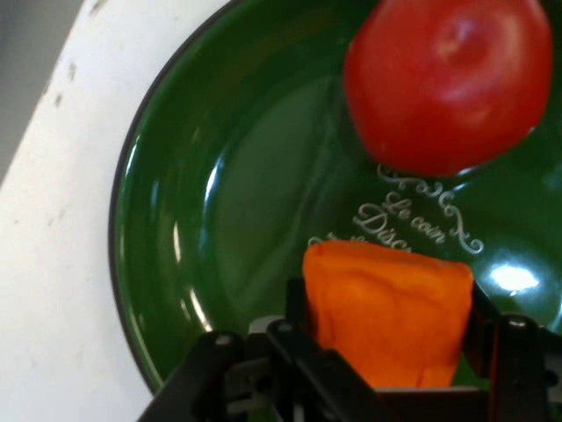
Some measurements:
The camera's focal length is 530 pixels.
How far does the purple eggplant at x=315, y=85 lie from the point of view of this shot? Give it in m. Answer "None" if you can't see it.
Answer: None
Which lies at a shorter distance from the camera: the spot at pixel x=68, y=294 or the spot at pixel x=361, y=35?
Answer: The spot at pixel x=361, y=35, I think.
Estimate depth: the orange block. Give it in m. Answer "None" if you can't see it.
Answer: Around 0.153m.
